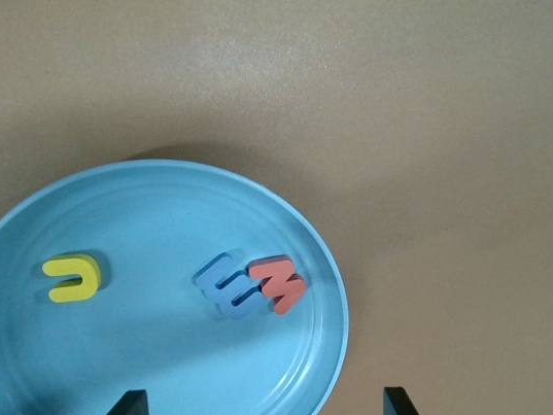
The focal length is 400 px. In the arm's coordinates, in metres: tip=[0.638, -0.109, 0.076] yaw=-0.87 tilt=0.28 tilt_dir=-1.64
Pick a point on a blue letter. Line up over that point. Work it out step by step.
Blue letter: pixel (225, 287)
Going straight down, the gripper lands at: (248, 315)
Offset right in the picture: about -0.012 m
Offset up in the picture: about 0.020 m
Picture right, in the arm's axes = (cos(yaw), sin(yaw)) = (cos(-0.87), sin(-0.87)) = (0.645, -0.764)
Picture up, in the arm's axes = (-sin(yaw), cos(yaw)) = (0.764, 0.645)
Move = offset right * picture right + offset up * picture up = -0.012 * (0.645, -0.764) + 0.020 * (0.764, 0.645) = (0.008, 0.022) m
New position = tip + move = (0.638, -0.109) + (0.008, 0.022) = (0.646, -0.087) m
Length of the move = sqrt(0.008^2 + 0.022^2) = 0.023 m
Lined up before the move (within 0.02 m)? 0.023 >= 0.02, so no
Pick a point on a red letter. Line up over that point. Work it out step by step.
Red letter: pixel (278, 285)
Going straight down, the gripper lands at: (248, 315)
Offset right in the picture: about 0.018 m
Offset up in the picture: about 0.018 m
Picture right, in the arm's axes = (cos(yaw), sin(yaw)) = (cos(-0.87), sin(-0.87)) = (0.645, -0.764)
Picture up, in the arm's axes = (-sin(yaw), cos(yaw)) = (0.764, 0.645)
Move = offset right * picture right + offset up * picture up = 0.018 * (0.645, -0.764) + 0.018 * (0.764, 0.645) = (0.025, -0.002) m
New position = tip + move = (0.638, -0.109) + (0.025, -0.002) = (0.663, -0.111) m
Length of the move = sqrt(0.025^2 + (-0.002)^2) = 0.025 m
Lined up before the move (within 0.02 m)? 0.025 >= 0.02, so no
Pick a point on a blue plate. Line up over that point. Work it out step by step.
Blue plate: pixel (272, 392)
Going straight down, the gripper lands at: (248, 315)
Offset right in the picture: about 0.013 m
Offset up in the picture: about -0.058 m
Picture right, in the arm's axes = (cos(yaw), sin(yaw)) = (cos(-0.87), sin(-0.87)) = (0.645, -0.764)
Picture up, in the arm's axes = (-sin(yaw), cos(yaw)) = (0.764, 0.645)
Move = offset right * picture right + offset up * picture up = 0.013 * (0.645, -0.764) + (-0.058) * (0.764, 0.645) = (-0.036, -0.047) m
New position = tip + move = (0.638, -0.109) + (-0.036, -0.047) = (0.602, -0.156) m
Length of the move = sqrt((-0.036)^2 + (-0.047)^2) = 0.059 m
Lined up before the move (within 0.02 m)? 0.059 >= 0.02, so no
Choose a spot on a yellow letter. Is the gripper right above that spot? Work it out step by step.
Yellow letter: pixel (91, 276)
Going straight down, the gripper lands at: (248, 315)
Offset right in the picture: about -0.079 m
Offset up in the picture: about 0.033 m
Picture right, in the arm's axes = (cos(yaw), sin(yaw)) = (cos(-0.87), sin(-0.87)) = (0.645, -0.764)
Picture up, in the arm's axes = (-sin(yaw), cos(yaw)) = (0.764, 0.645)
Move = offset right * picture right + offset up * picture up = -0.079 * (0.645, -0.764) + 0.033 * (0.764, 0.645) = (-0.026, 0.082) m
New position = tip + move = (0.638, -0.109) + (-0.026, 0.082) = (0.612, -0.027) m
Length of the move = sqrt((-0.026)^2 + 0.082^2) = 0.086 m
Lined up (within 0.02 m)? 0.086 >= 0.02, so no
